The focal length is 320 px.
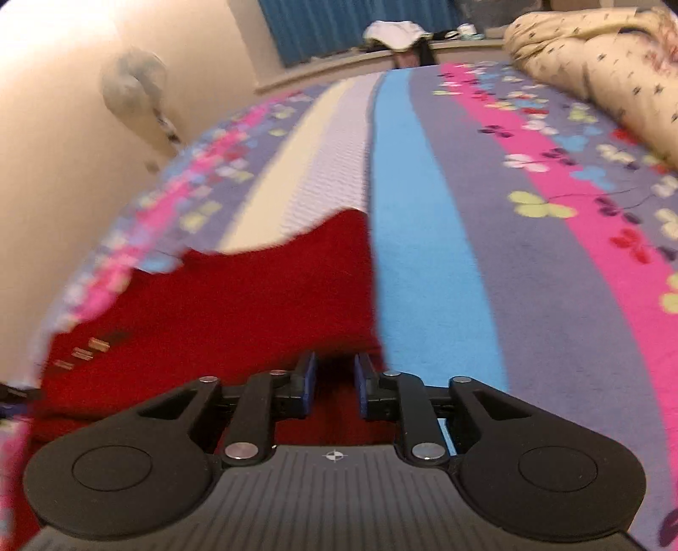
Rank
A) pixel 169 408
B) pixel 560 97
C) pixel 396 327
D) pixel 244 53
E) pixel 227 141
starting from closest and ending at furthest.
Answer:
pixel 169 408
pixel 396 327
pixel 560 97
pixel 227 141
pixel 244 53

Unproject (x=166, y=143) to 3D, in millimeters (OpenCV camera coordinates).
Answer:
(-1119, -927, 1737)

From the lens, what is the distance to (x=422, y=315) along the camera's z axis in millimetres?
243

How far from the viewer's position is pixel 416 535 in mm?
36

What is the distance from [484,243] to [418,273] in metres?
0.076

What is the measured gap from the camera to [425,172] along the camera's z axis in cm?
40.8

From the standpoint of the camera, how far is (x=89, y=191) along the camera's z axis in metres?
1.264

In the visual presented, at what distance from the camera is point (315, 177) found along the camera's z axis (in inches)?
19.02

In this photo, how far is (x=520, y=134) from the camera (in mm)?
447

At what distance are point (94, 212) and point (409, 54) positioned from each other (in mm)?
1907

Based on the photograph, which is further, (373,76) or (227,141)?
(373,76)

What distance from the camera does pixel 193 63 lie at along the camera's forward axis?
145.0 cm

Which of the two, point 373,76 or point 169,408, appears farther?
point 373,76

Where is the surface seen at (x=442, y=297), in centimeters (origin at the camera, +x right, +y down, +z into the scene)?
(8.7, 1.1, 24.9)

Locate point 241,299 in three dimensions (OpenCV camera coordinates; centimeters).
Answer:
(-7.9, 1.3, 25.8)

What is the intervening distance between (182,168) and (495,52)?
1711mm

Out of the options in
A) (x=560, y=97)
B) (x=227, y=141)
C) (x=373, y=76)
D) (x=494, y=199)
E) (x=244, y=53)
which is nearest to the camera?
(x=494, y=199)

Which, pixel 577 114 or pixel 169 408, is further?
pixel 577 114

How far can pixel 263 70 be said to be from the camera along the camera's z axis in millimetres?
1691

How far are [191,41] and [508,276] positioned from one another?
2.086m

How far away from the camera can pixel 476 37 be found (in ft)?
4.272

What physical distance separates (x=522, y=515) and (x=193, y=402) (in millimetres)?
78

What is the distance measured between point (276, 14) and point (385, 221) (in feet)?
7.993
